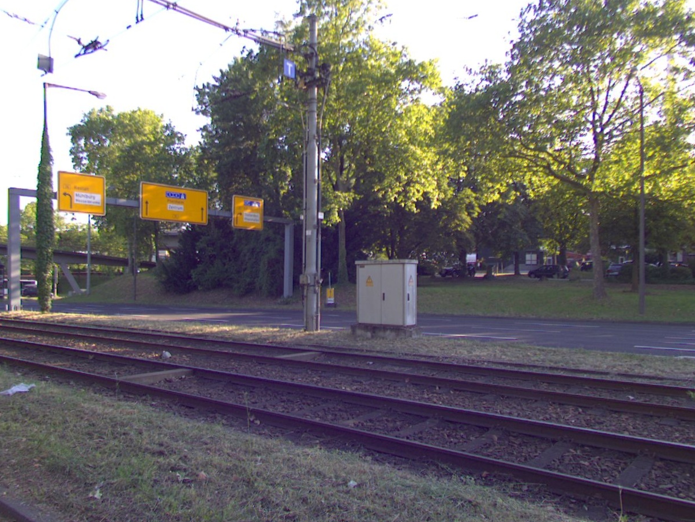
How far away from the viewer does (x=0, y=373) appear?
8.61 m

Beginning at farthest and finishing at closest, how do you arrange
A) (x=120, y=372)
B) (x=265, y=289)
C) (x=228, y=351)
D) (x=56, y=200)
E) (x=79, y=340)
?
1. (x=265, y=289)
2. (x=56, y=200)
3. (x=79, y=340)
4. (x=228, y=351)
5. (x=120, y=372)

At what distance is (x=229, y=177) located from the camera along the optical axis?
4703 cm

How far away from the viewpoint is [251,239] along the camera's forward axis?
46.3m

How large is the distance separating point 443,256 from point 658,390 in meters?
34.2

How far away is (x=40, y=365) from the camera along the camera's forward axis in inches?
415

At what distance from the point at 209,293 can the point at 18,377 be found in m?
39.4

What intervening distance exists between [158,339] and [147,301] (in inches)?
1463

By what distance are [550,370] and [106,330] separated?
1422cm

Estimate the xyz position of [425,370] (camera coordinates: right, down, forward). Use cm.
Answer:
(137, 188, 1029)

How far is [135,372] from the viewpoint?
9.74 metres

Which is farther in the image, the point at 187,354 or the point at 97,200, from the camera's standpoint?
the point at 97,200

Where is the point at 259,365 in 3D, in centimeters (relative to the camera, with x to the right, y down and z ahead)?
(-168, 194, 1086)

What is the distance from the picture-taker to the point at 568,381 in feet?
29.6

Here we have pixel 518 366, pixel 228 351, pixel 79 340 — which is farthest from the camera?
pixel 79 340

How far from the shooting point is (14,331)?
18008 mm

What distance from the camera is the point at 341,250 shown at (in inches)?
1588

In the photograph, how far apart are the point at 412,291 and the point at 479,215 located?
40.1 m

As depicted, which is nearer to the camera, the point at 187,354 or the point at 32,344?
the point at 187,354

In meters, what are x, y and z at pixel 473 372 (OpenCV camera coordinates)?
(2.11, 1.83, 9.91)

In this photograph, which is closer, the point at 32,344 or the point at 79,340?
the point at 32,344

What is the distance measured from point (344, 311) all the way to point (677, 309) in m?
16.6

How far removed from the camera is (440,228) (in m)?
50.4
